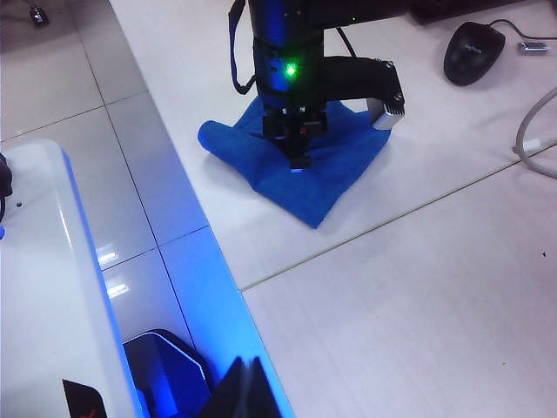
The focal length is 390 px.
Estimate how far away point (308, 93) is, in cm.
33.0
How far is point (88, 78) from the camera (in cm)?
147.1
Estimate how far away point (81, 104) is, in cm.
141.6
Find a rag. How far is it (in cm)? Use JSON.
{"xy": [326, 186], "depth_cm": 42.1}
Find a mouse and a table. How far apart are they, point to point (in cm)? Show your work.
Mouse: pixel (474, 51), depth ≈ 48.3 cm
Table: pixel (435, 288), depth ≈ 38.3 cm
Gap in the image plane ≈ 28.1 cm
Depth gap = 48.3 − 38.3 = 10.0 cm
Straight-line distance = √(gap in the image plane² + depth gap²) = √(28.1² + 10.0²) = 29.8 cm
